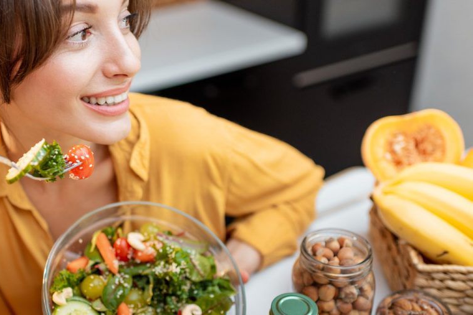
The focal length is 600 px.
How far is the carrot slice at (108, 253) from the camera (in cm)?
97.0
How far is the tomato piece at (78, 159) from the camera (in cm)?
86.0
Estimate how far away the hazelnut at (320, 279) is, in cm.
86.5
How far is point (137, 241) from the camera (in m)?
0.97
